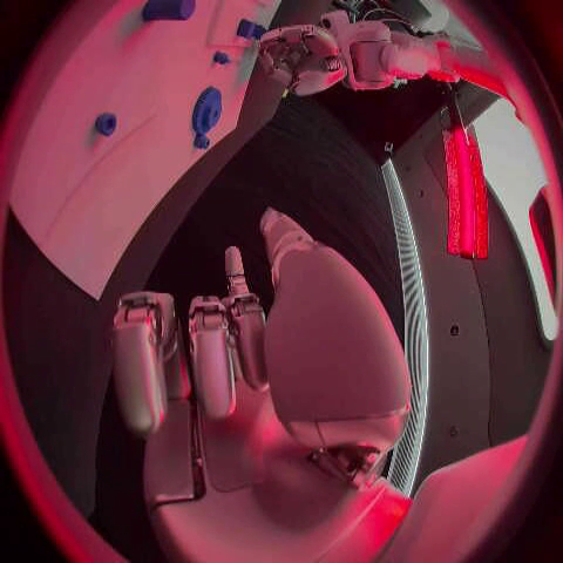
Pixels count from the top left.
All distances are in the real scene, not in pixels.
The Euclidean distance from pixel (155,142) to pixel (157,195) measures 7 centimetres.
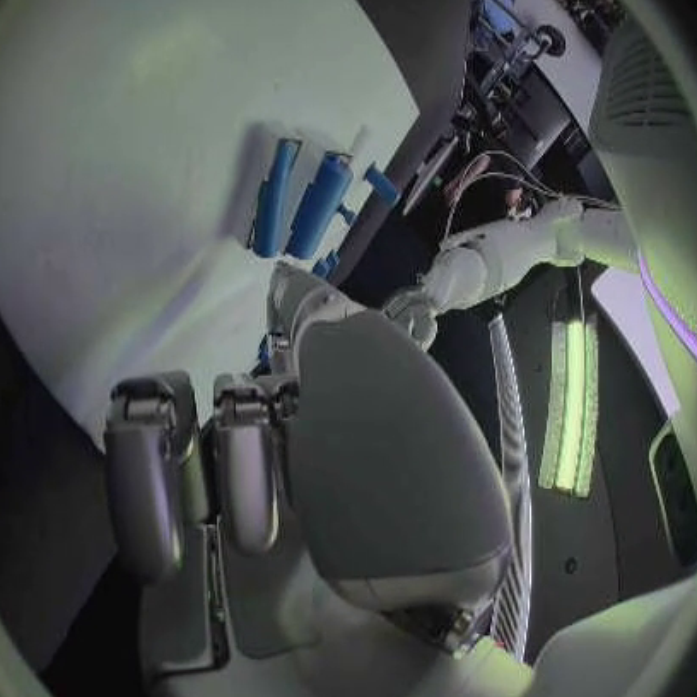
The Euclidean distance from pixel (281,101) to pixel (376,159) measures 18 centimetres.
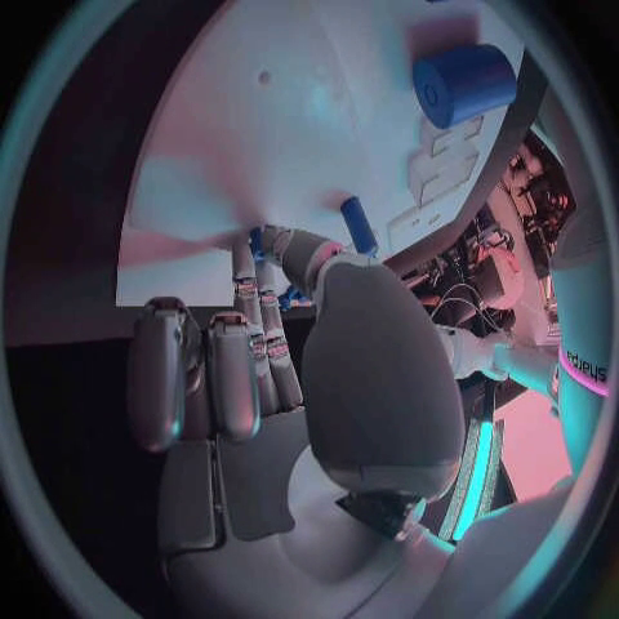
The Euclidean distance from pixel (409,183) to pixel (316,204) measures 9 centimetres.
